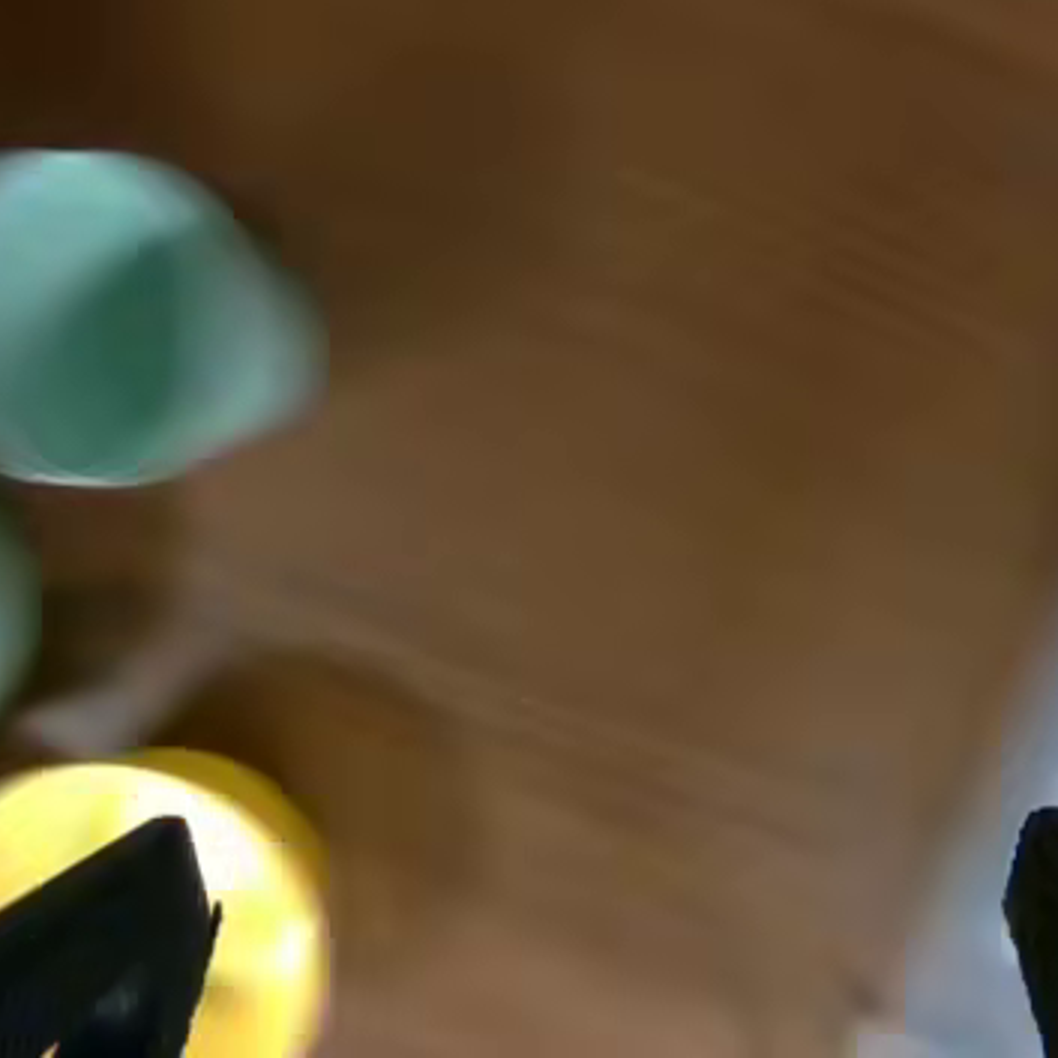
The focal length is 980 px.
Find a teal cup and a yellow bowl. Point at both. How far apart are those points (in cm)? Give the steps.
Teal cup: pixel (100, 334), depth ≈ 30.9 cm
Yellow bowl: pixel (67, 807), depth ≈ 32.2 cm
Gap across the image ≈ 15.6 cm
Depth gap = 32.2 - 30.9 = 1.3 cm
Straight-line distance = sqrt(gap across the image^2 + depth gap^2) = sqrt(15.6^2 + 1.3^2) = 15.7 cm
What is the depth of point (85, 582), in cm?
32.6
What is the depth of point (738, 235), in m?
0.31
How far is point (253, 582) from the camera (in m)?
0.32
